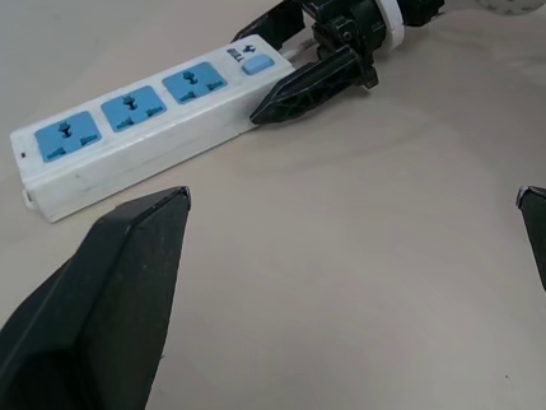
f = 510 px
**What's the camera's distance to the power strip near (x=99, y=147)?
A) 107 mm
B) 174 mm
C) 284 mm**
C

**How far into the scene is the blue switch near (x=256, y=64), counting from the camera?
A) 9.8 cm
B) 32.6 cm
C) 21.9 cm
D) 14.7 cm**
B

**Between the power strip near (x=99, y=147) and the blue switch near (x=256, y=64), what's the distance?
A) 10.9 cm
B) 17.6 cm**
A

